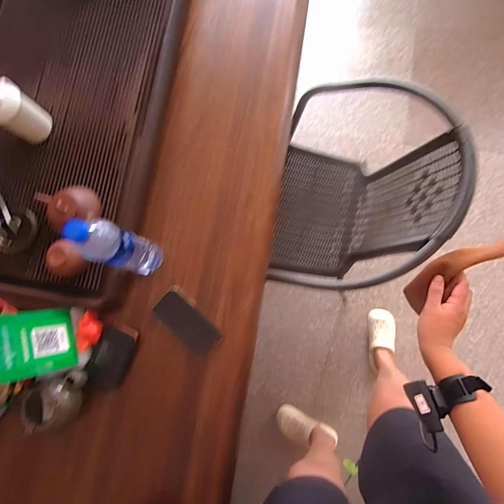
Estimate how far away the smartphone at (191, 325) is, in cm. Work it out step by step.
Edges: (161, 297), (214, 347)
Physical size across the view ≈ 15.0 cm
Apparent size = √((214 - 161)² + (347 - 297)²) = 73 px
Focal length ≈ 300 px
Distance from the camera = focal length · physical size / apparent size = 300 · 15.0 / 73 = 61.6 cm
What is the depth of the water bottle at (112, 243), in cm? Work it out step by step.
Edges: (61, 231), (163, 257)
Physical size across the view ≈ 18.5 cm
Apparent size = √((163 - 61)² + (257 - 231)²) = 105 px
Distance from the camera = focal length · physical size / apparent size = 300 · 18.5 / 105 = 52.9 cm
